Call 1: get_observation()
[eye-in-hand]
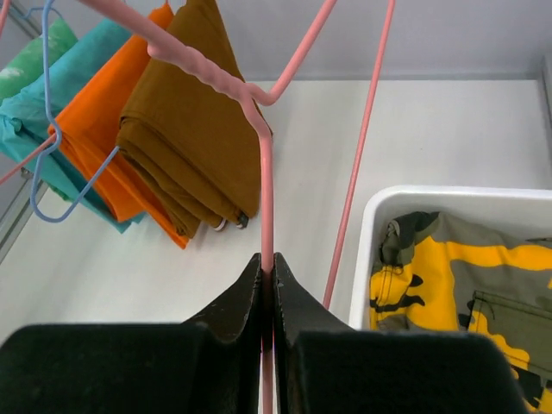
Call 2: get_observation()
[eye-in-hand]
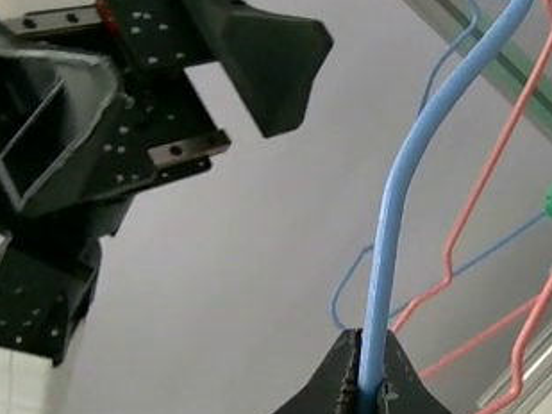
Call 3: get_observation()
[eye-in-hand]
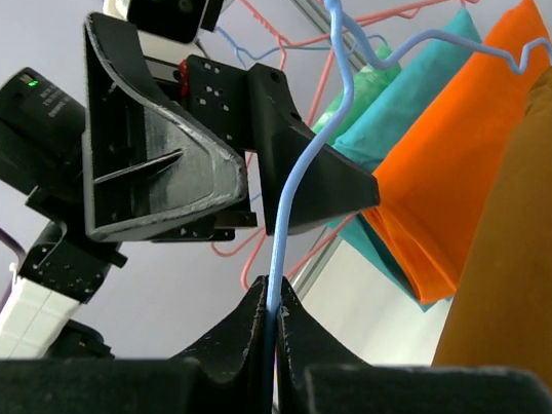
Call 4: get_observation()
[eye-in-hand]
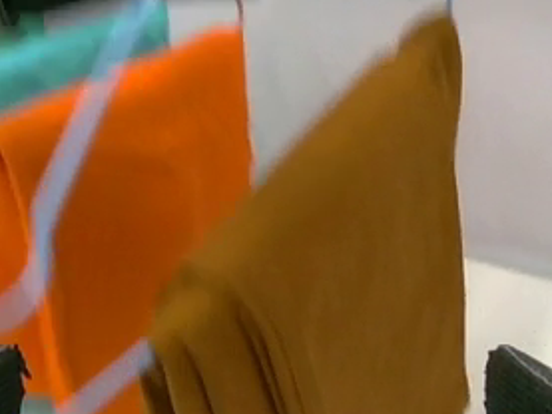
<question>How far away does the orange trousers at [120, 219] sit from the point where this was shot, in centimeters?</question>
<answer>48.8 cm.</answer>
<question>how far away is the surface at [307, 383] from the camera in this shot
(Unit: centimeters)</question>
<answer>34.0 cm.</answer>
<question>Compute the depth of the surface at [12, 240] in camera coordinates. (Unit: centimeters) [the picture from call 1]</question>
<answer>73.6 cm.</answer>
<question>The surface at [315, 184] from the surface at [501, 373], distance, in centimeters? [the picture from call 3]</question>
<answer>15.4 cm.</answer>
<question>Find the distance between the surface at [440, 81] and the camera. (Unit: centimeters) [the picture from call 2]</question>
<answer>74.8 cm.</answer>
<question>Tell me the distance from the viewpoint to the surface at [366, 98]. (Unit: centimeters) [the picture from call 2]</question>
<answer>74.9 cm.</answer>
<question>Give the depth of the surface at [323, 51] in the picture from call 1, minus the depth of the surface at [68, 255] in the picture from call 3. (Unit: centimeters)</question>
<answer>40.0 cm.</answer>
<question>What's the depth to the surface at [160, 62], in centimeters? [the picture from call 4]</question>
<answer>52.5 cm.</answer>
